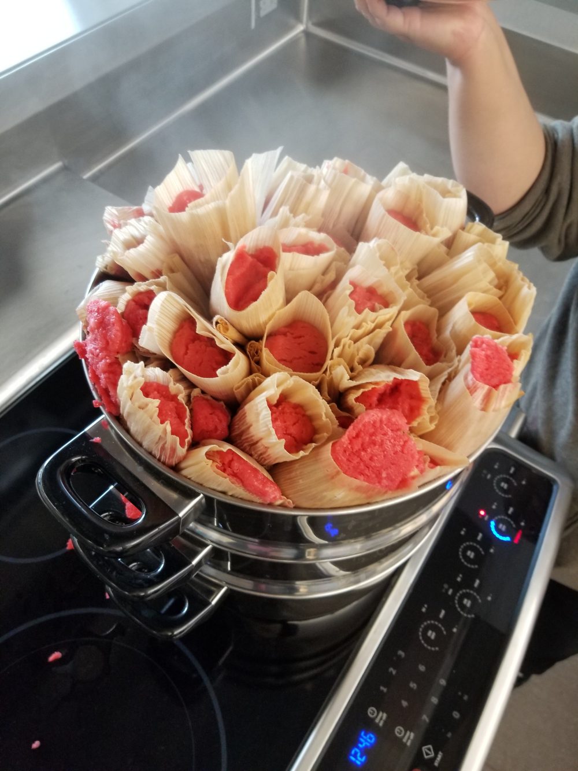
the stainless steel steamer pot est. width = 29.9 centimetres
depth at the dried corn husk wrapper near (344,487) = 56.1 centimetres
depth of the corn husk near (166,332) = 57.9 centimetres
